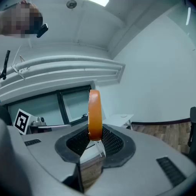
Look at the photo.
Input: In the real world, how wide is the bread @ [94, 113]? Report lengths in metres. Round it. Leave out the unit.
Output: 0.02
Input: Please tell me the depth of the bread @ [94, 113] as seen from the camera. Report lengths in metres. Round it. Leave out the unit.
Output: 0.10
